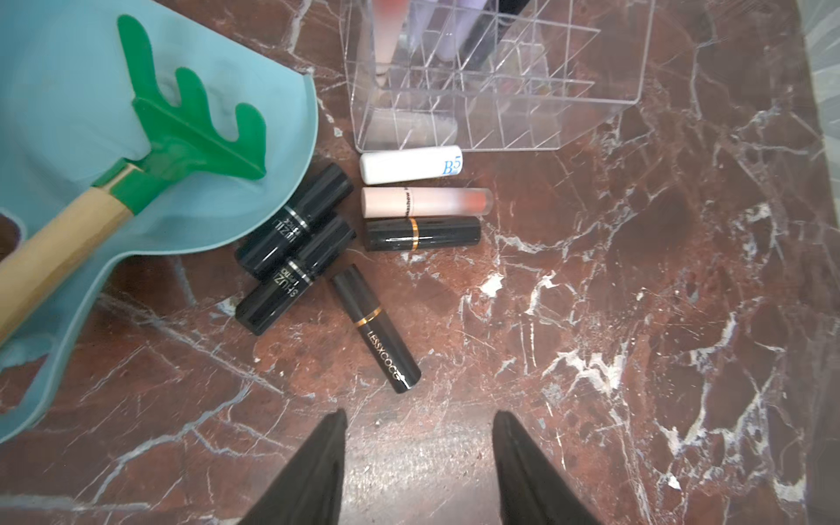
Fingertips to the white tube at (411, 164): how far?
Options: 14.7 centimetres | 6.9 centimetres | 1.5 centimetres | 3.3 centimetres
14.7 centimetres
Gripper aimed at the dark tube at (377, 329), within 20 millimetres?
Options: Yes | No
No
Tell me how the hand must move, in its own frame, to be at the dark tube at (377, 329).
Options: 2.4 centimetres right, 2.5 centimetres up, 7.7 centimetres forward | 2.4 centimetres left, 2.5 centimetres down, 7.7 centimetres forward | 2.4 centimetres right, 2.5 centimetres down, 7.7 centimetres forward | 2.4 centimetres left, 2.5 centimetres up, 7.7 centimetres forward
2.4 centimetres left, 2.5 centimetres down, 7.7 centimetres forward
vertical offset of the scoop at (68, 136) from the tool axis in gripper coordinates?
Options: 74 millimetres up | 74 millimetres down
74 millimetres up
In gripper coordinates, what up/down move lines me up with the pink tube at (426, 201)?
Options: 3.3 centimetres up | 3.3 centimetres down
3.3 centimetres up
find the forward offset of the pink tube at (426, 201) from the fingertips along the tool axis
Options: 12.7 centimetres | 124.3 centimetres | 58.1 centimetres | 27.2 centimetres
12.7 centimetres
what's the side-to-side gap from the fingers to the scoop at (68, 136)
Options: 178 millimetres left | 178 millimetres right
178 millimetres left
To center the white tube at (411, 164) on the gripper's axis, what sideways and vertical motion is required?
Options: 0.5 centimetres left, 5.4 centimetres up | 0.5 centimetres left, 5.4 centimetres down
0.5 centimetres left, 5.4 centimetres up
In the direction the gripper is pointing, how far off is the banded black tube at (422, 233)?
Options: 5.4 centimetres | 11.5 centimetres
11.5 centimetres
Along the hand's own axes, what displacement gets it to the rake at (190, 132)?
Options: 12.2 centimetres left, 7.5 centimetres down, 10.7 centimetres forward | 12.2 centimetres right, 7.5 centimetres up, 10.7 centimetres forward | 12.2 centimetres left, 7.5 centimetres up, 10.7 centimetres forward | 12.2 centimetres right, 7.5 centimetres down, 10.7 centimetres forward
12.2 centimetres left, 7.5 centimetres up, 10.7 centimetres forward
